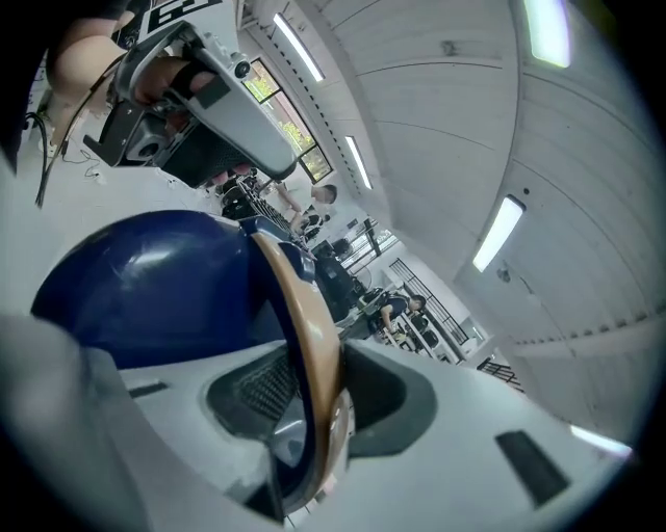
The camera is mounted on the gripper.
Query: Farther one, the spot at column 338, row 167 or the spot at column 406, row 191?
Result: The spot at column 338, row 167.
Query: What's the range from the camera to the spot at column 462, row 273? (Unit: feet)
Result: 8.0 ft.
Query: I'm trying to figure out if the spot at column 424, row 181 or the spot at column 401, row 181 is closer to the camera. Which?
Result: The spot at column 424, row 181.
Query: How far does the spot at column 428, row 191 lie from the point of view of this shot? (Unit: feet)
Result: 6.6 ft.
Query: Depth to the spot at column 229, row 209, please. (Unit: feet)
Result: 3.4 ft.
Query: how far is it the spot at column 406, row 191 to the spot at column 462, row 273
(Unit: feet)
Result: 6.2 ft.
